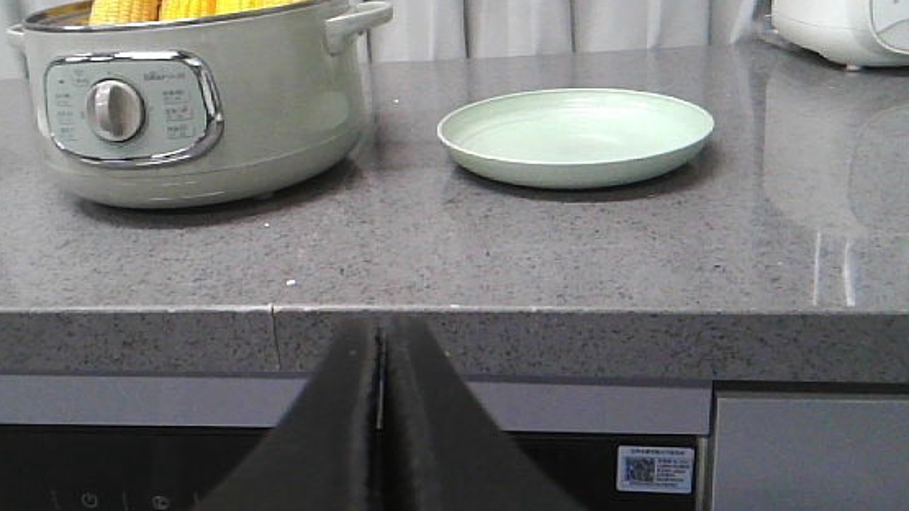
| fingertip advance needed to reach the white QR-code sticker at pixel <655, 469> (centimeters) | 25 |
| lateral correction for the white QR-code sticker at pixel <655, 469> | right |
